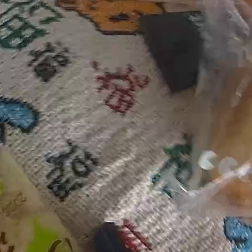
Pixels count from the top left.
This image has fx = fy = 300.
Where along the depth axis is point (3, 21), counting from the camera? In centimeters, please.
14.2 cm

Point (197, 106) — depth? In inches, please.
6.1 in

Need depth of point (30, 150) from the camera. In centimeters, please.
12.7 cm

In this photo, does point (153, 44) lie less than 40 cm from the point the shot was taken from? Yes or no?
yes

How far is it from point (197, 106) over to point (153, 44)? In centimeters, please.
4.0 cm

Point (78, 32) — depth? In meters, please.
0.152 m

